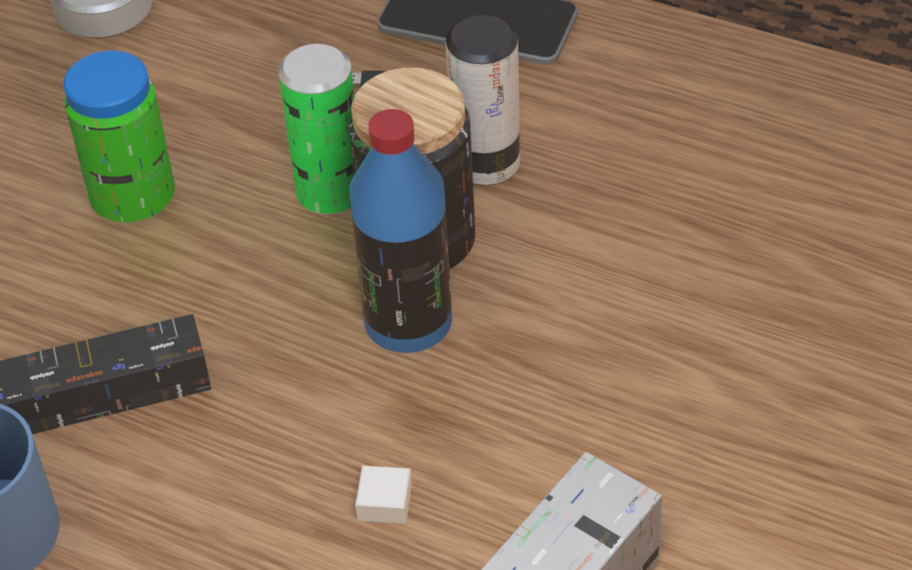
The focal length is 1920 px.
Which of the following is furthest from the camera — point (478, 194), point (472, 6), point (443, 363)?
point (472, 6)

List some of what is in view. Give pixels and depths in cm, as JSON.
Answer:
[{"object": "bottle", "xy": [400, 239], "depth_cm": 129.3}, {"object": "can", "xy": [318, 125], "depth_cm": 140.2}]

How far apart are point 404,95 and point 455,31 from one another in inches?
3.30

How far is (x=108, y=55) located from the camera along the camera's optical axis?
1.422 metres

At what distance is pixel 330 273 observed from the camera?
143.7cm

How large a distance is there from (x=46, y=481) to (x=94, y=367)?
0.102 m

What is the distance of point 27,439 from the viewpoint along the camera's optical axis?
1.253 meters

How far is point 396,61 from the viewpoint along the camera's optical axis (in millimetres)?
1593

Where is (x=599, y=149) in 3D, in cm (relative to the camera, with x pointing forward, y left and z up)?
(151.4, -11.3, 10.7)

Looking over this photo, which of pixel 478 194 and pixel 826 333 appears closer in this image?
pixel 826 333

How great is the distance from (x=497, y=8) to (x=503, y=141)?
0.206m

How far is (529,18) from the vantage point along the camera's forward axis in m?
1.611

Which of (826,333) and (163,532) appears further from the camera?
(826,333)

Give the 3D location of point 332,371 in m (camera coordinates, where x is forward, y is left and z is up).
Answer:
(1.373, 0.089, -0.062)

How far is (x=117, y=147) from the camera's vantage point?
1.414m

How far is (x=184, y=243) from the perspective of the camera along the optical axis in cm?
146.4

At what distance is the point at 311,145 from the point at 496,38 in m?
0.157

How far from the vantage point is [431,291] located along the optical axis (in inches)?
52.85
